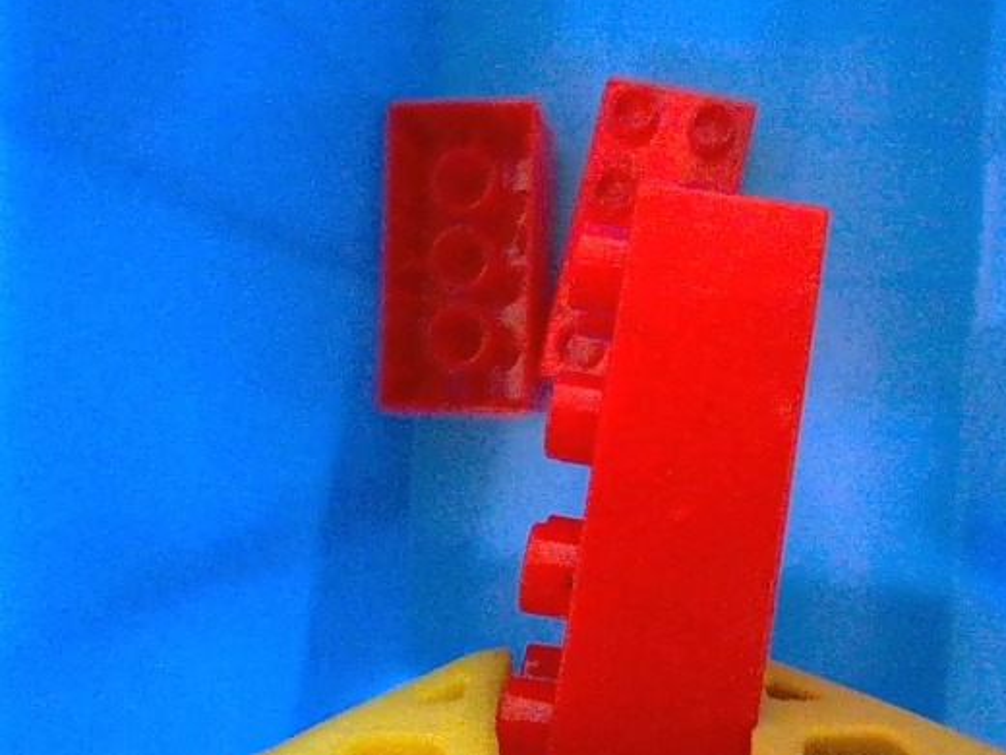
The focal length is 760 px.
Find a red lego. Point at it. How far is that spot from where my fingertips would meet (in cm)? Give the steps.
Where the fingertips would meet: at (622, 701), depth ~ 9.3 cm
Red lego: at (467, 248), depth ~ 15.8 cm
Forward = object depth - fingertip depth = 15.8 - 9.3 = 6.5 cm
Right of the fingertips ~ -3.1 cm
Down from the fingertips ~ -7.0 cm
Straight-line distance = sqrt(forward**2 + right**2 + down**2) = sqrt(6.5**2 + (-3.1)**2 + (-7.0)**2) = 10.0 cm
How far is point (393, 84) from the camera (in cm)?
15.6
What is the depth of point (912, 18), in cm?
16.6
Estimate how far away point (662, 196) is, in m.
0.07
